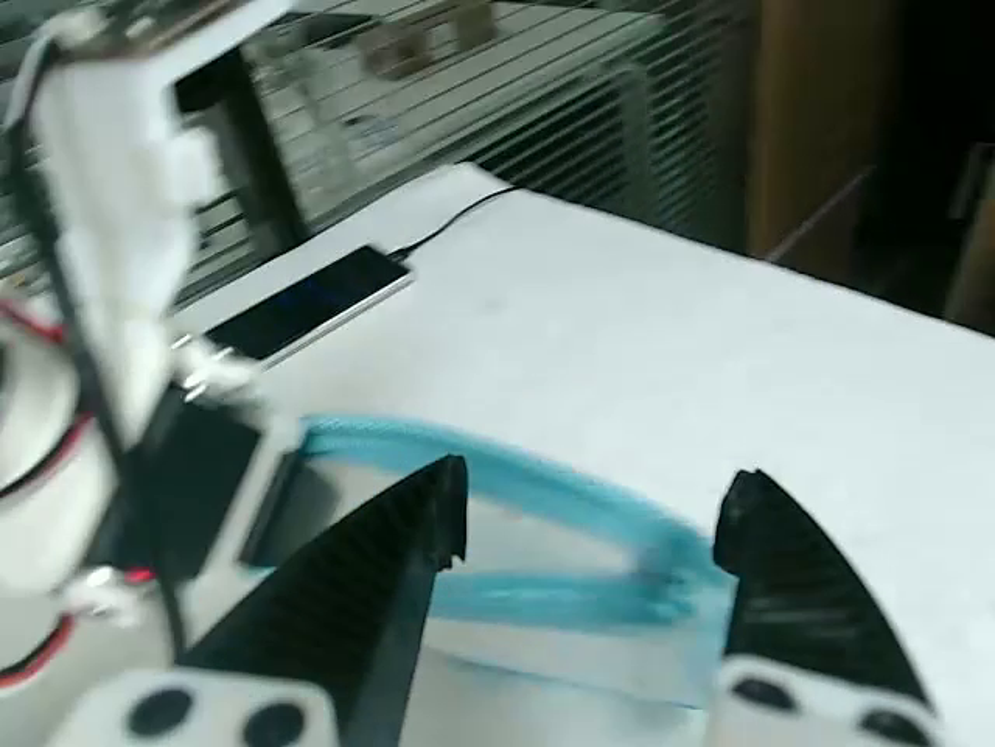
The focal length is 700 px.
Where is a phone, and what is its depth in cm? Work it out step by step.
Pixel: (302, 312)
Edge pixels: (236, 350), (395, 262)
Apparent span = sqrt((395 - 236)^2 + (350 - 262)^2) = 182 px
Real span: about 14.5 cm
Depth = focal length * real span / apparent span = 700 * 14.5 / 182 = 55.8 cm
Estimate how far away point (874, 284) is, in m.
1.64
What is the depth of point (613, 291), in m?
0.51
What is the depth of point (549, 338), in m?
0.48
